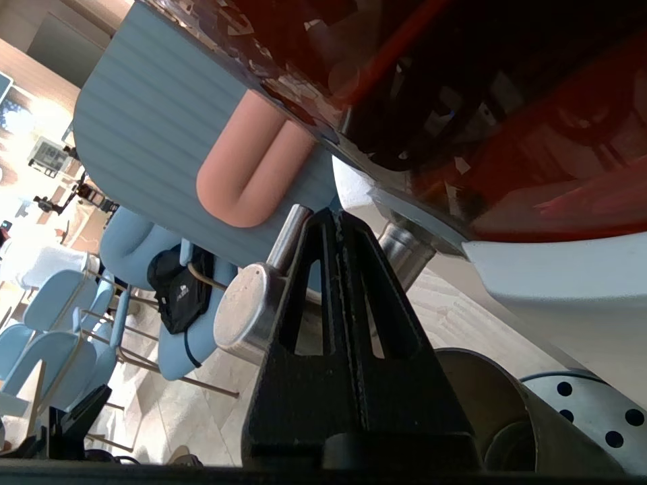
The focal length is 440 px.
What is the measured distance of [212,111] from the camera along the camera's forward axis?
108.6 cm

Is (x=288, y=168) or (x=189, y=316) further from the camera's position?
(x=189, y=316)

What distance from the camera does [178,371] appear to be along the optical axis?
5.440ft

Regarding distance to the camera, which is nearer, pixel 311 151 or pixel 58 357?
pixel 311 151

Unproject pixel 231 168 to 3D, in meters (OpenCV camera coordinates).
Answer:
(-0.235, -0.188, 1.089)

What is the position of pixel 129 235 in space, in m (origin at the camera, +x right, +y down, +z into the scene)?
(-0.800, -0.030, 1.736)

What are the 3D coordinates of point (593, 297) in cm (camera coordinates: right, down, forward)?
(5.2, 1.1, 8.6)

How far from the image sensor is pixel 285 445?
6.6 centimetres

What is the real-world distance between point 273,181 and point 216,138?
0.183m

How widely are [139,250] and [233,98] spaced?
937 mm

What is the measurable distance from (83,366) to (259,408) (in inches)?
101.86

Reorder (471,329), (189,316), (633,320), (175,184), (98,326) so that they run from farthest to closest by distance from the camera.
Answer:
1. (98,326)
2. (189,316)
3. (175,184)
4. (471,329)
5. (633,320)

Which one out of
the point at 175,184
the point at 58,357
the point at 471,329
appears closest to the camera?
the point at 471,329

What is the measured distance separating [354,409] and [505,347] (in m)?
0.303

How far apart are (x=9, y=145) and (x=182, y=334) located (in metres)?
4.362

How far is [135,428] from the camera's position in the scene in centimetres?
271.8

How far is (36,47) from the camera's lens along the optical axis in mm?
4567

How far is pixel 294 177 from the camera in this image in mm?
1178

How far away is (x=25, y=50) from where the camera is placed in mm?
4517

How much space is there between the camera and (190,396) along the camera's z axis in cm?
232.9

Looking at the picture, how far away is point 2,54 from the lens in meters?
4.411

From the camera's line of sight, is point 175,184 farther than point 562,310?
Yes
